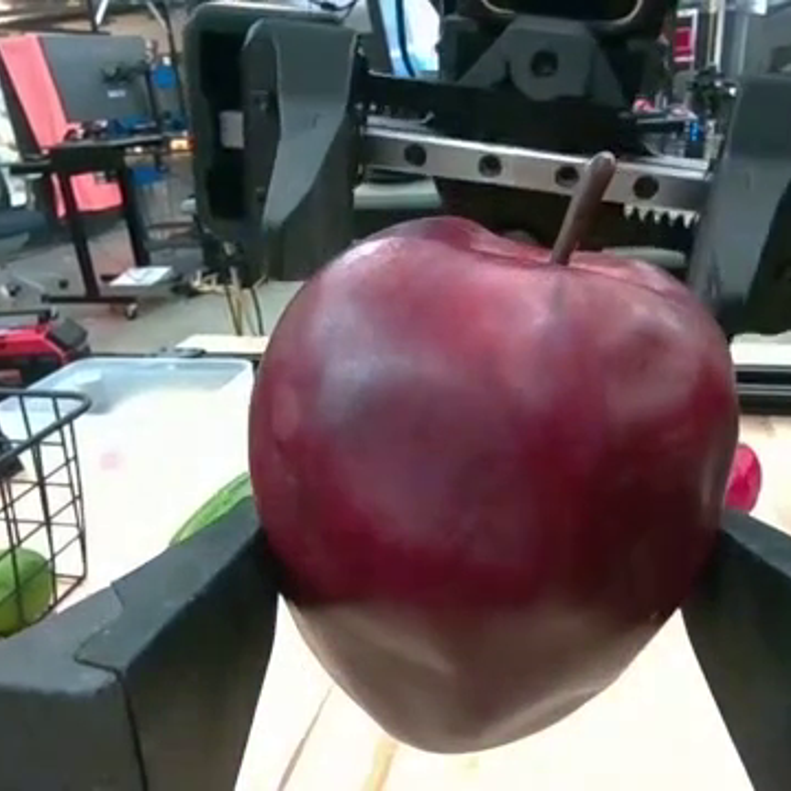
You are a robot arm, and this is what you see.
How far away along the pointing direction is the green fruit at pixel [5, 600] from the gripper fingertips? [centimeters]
approx. 24.3 cm

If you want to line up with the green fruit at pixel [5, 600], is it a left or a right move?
left

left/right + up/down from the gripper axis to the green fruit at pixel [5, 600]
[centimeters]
left 24.5 cm, down 18.9 cm

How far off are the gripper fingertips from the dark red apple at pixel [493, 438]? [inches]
approx. 1.4 in

